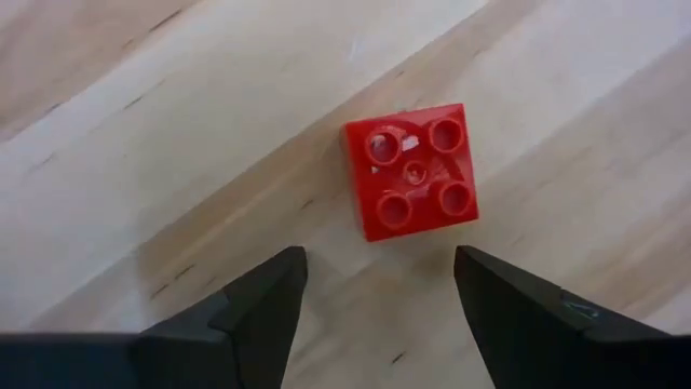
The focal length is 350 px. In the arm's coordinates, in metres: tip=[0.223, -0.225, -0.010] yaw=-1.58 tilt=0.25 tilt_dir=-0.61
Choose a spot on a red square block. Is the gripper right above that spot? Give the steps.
Red square block: at (414, 172)
Going straight down, the gripper lands at: (379, 257)
Gap right in the picture ≈ 0.005 m
Gap up in the picture ≈ 0.028 m
Picture right, in the arm's axes = (cos(yaw), sin(yaw)) = (cos(-1.58), sin(-1.58)) = (-0.009, -1.000)
Picture up, in the arm's axes = (-sin(yaw), cos(yaw)) = (1.000, -0.009)
Move = gap right × picture right + gap up × picture up = 0.005 × (-0.009, -1.000) + 0.028 × (1.000, -0.009) = (0.028, -0.005) m
Goal = tip + move = (0.223, -0.225) + (0.028, -0.005) = (0.251, -0.230) m
Distance to move = √(0.028² + (-0.005)²) = 0.028 m
Lined up (within 0.02 m)? 0.028 ≥ 0.02, so no
